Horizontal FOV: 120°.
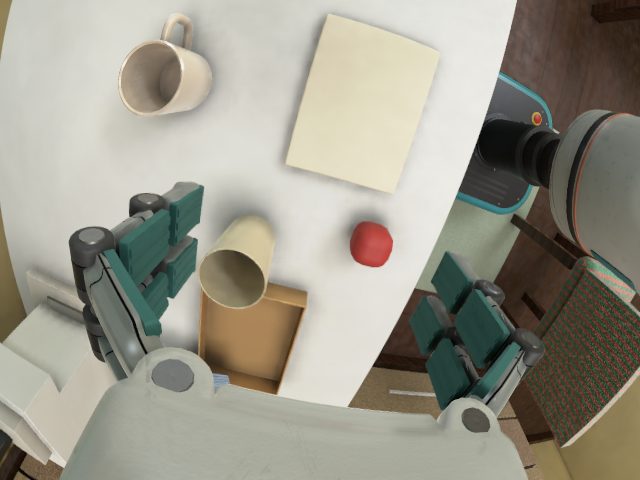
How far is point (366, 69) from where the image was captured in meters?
0.305

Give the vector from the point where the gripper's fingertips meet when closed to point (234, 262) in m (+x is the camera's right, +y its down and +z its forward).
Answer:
(-0.112, 0.020, 0.246)

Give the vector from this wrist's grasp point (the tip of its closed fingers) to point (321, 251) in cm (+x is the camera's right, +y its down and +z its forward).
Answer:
(0.3, 0.5, 27.0)

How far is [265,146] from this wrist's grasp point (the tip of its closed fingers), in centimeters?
25.2

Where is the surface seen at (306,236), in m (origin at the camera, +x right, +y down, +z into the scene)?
(-0.018, -0.005, 0.409)

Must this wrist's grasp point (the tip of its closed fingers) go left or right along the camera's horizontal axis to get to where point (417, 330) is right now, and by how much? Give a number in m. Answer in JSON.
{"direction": "right", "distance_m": 0.053}

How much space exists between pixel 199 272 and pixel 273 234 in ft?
0.389

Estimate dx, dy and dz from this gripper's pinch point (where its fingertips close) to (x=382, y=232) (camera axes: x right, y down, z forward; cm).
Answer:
(7.6, -1.9, 21.3)

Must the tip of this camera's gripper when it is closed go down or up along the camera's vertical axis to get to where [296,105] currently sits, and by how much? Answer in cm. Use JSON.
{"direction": "up", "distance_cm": 16.9}

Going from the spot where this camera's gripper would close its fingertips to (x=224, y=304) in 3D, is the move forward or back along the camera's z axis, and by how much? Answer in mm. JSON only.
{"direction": "forward", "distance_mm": 177}

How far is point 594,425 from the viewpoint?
1771 millimetres

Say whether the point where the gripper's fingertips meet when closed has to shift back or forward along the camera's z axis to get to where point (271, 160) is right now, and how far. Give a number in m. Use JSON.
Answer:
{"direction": "forward", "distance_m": 0.217}

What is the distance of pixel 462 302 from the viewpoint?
12.6cm

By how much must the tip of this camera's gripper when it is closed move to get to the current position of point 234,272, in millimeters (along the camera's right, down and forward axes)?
(-108, 31, 231)

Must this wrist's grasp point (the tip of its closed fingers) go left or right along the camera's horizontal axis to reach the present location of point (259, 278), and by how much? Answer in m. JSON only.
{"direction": "left", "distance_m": 0.072}

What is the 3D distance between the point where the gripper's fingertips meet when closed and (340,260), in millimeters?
278

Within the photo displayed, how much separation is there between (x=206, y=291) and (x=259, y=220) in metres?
0.115

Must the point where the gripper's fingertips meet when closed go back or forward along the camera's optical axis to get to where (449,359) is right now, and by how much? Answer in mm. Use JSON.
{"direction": "back", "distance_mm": 33}

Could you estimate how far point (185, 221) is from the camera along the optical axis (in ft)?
0.390

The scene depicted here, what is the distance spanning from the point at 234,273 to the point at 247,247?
86 mm
